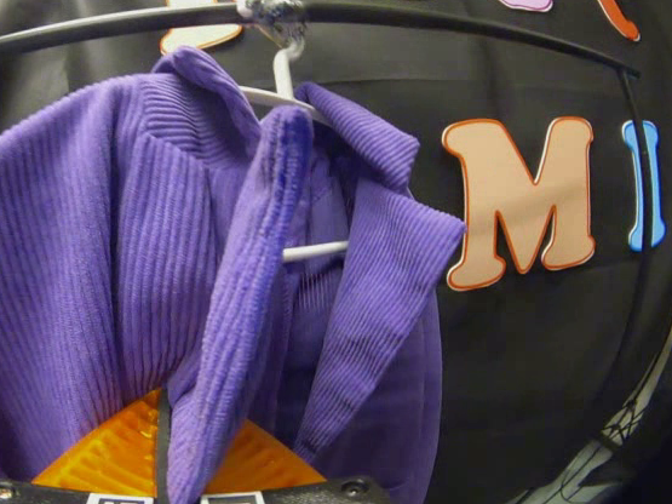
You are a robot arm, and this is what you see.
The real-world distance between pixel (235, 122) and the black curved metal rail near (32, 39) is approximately 16.6cm.
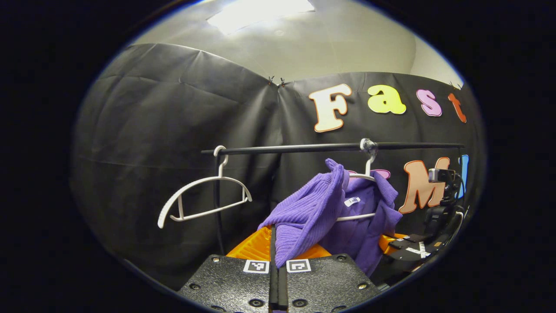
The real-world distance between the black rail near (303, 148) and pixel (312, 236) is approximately 21.9cm.
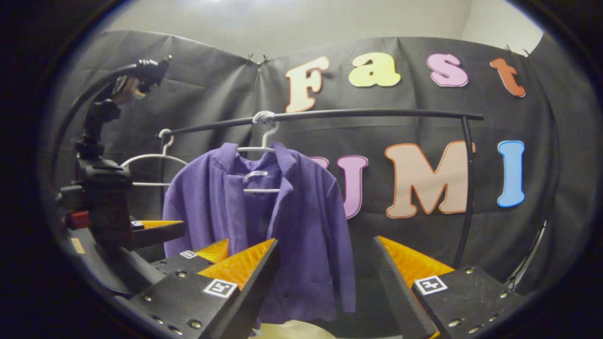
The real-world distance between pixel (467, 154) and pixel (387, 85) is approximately 53.1cm.
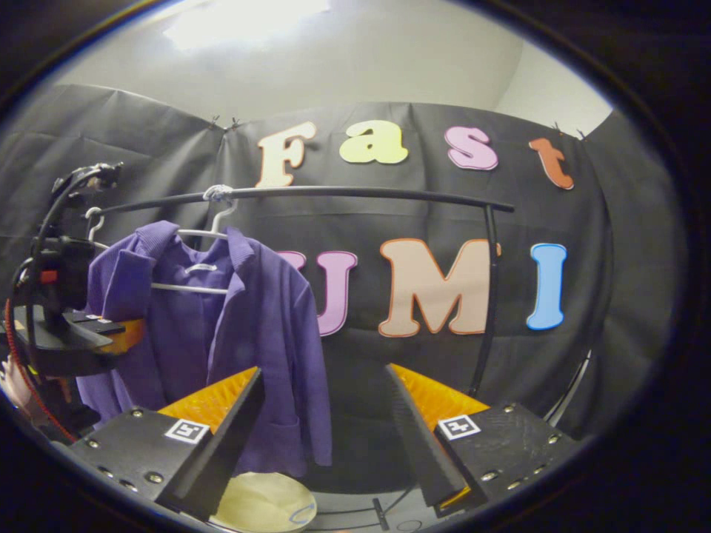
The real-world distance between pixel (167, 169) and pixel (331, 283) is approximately 78.0cm.
